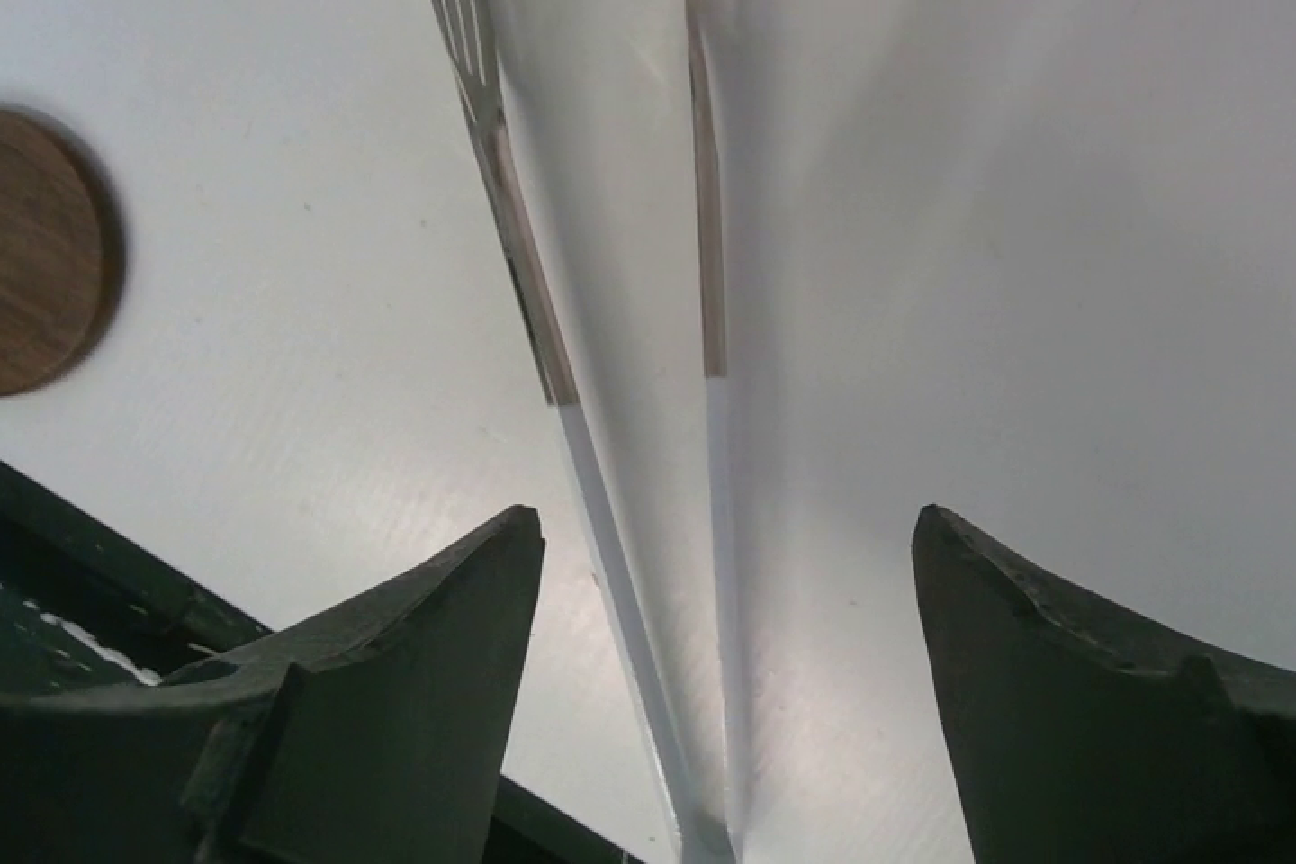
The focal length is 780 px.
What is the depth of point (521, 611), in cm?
13.3
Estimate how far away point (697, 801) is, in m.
0.232
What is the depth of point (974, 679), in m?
0.113
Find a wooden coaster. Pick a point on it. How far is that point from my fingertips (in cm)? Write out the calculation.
Where the fingertips would meet: pixel (729, 520), depth ≈ 14.9 cm
Wooden coaster: pixel (44, 229), depth ≈ 24.0 cm
Ahead = object depth − fingertip depth = 24.0 − 14.9 = 9.1 cm
Right of the fingertips ≈ -21.5 cm
Down from the fingertips ≈ -8.0 cm
Straight-line distance = √(ahead² + right² + down²) = √(9.1² + (-21.5)² + (-8.0)²) = 24.7 cm
